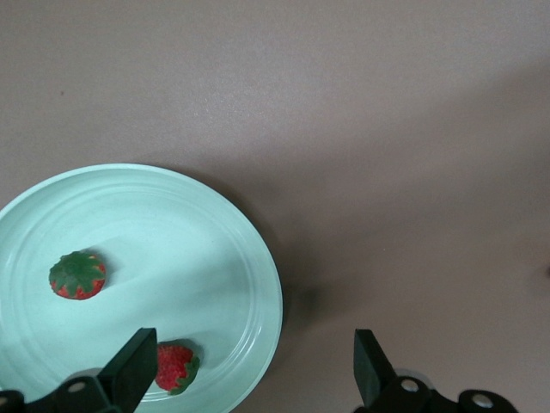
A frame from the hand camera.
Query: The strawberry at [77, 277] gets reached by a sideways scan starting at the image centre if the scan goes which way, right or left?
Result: Left
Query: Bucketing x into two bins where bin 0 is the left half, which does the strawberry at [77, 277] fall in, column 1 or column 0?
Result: Column 0
